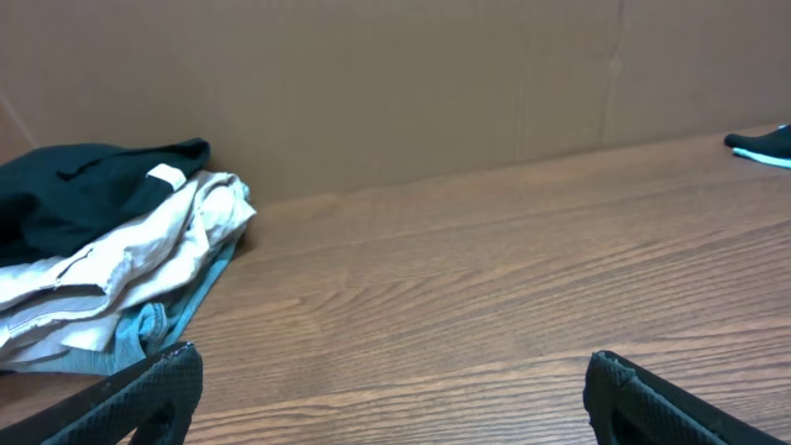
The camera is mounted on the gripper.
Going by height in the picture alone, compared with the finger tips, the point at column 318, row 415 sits lower.
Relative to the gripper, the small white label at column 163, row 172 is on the left.
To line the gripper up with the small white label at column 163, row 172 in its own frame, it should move 253 mm left and 69 mm down.
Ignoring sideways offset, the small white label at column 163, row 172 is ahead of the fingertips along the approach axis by 342 mm.
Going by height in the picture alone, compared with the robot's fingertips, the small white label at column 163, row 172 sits higher.
